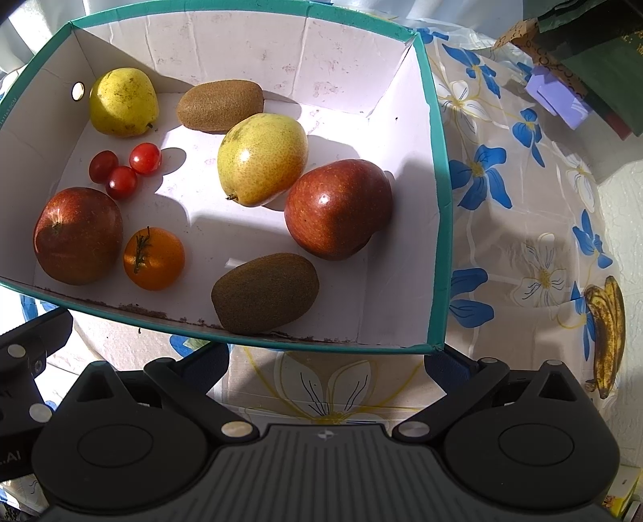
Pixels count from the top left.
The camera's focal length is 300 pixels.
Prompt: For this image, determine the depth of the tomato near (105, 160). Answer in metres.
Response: 0.18m

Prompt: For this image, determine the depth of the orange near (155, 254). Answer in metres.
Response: 0.16m

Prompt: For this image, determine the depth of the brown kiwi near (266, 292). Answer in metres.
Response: 0.17m

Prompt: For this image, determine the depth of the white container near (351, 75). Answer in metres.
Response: 0.20m

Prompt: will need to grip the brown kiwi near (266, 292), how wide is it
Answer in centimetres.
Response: 4cm

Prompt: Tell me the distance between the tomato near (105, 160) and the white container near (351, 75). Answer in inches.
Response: 8in

